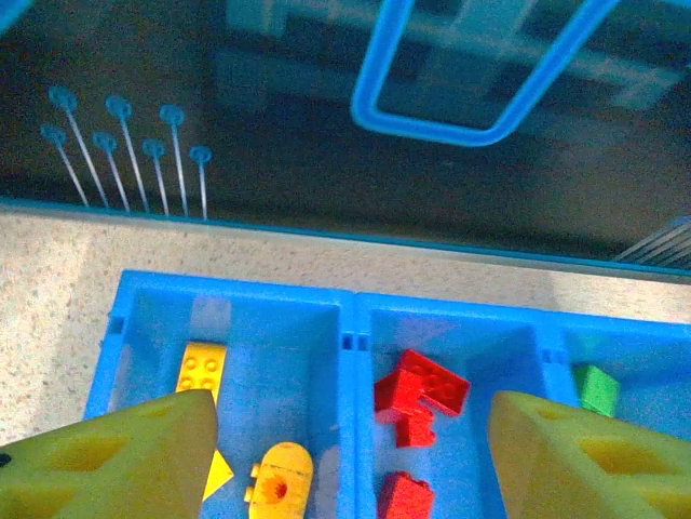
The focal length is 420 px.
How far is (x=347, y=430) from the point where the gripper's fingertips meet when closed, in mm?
174

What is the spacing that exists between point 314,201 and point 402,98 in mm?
144

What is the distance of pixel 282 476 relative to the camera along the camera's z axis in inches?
11.85

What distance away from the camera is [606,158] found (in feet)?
1.196

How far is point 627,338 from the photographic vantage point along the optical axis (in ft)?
1.147

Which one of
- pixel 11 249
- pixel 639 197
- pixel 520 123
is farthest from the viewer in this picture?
pixel 639 197

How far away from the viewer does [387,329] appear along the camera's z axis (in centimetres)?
32.8

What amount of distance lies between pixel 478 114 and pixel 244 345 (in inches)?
10.58

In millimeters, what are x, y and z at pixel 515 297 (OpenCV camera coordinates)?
(188, 43, 464)

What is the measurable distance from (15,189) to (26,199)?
0.47 inches

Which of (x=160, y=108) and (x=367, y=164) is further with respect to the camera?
(x=367, y=164)

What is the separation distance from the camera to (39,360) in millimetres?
329

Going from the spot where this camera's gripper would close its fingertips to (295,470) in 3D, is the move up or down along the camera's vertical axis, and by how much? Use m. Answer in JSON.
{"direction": "down", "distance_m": 0.120}

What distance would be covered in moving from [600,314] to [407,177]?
293 mm

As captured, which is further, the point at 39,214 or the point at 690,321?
the point at 690,321

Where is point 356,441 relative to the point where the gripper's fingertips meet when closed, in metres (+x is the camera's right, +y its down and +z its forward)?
(0.006, 0.075, 0.158)

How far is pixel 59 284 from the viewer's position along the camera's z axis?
358 mm

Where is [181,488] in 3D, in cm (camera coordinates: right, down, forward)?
(-3.0, 4.2, 7.6)

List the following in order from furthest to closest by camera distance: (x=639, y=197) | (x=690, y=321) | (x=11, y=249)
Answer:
(x=690, y=321)
(x=639, y=197)
(x=11, y=249)

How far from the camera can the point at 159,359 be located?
341 millimetres

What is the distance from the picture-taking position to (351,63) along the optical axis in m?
0.278

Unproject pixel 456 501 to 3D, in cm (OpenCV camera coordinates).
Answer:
(9.3, 20.4, 35.0)

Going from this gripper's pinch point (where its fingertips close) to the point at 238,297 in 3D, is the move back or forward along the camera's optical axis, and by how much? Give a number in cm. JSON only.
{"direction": "forward", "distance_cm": 18.5}

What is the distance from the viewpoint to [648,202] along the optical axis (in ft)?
1.394

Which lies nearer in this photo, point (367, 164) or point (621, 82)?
point (621, 82)

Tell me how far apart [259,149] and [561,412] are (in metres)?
0.316

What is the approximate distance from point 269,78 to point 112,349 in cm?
20.0
